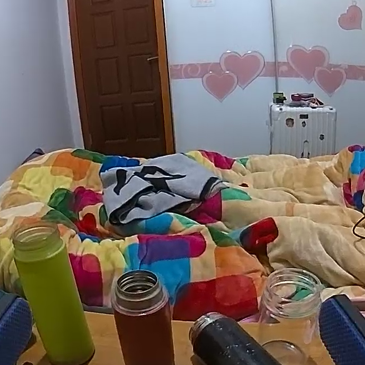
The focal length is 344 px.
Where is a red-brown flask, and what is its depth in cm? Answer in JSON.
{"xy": [142, 324], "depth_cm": 33.7}
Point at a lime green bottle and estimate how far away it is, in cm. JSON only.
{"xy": [54, 296], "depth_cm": 35.5}
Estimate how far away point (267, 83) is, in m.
2.119
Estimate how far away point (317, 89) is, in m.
2.056
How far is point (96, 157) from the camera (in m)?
1.304
